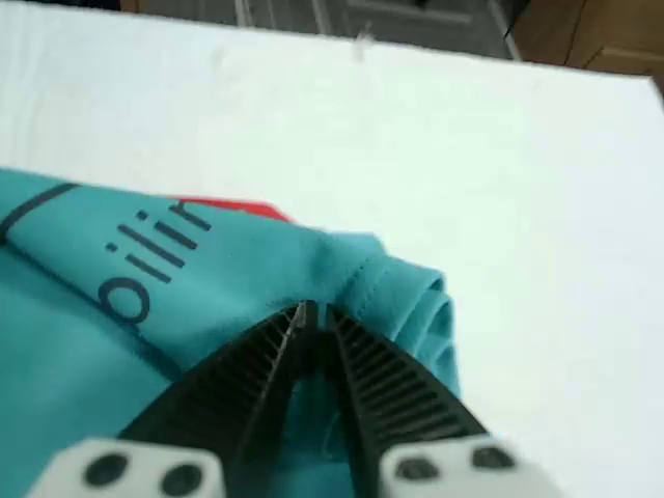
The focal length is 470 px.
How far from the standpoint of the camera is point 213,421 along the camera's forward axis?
0.088 metres

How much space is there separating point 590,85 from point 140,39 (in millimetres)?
265

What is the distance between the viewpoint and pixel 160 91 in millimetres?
202

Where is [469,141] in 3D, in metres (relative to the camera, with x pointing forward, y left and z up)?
(0.246, -0.067, 0.056)

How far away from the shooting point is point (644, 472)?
191mm

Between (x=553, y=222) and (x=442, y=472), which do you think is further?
(x=553, y=222)

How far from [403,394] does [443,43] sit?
1605 mm

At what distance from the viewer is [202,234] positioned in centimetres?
14.9

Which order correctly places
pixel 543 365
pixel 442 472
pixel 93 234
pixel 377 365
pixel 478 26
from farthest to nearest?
pixel 478 26
pixel 543 365
pixel 93 234
pixel 377 365
pixel 442 472

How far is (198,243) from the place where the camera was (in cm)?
14.9

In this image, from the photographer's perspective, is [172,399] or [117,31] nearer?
[172,399]

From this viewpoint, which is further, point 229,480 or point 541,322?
point 541,322

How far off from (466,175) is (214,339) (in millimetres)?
154

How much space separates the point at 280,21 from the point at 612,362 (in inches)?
53.42

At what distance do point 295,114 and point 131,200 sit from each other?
0.316 feet

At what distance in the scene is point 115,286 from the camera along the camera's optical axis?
0.138 meters

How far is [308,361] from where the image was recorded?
0.431ft

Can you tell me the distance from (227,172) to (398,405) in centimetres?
13.4

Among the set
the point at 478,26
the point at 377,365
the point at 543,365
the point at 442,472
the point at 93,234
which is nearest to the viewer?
the point at 442,472

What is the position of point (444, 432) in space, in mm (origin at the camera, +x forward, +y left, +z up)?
(85, -19, -33)

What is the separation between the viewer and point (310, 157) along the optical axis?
211 millimetres

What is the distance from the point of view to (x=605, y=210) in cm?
25.3

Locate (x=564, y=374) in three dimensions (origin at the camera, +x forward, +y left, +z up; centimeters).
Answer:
(20.0, -9.5, -5.3)
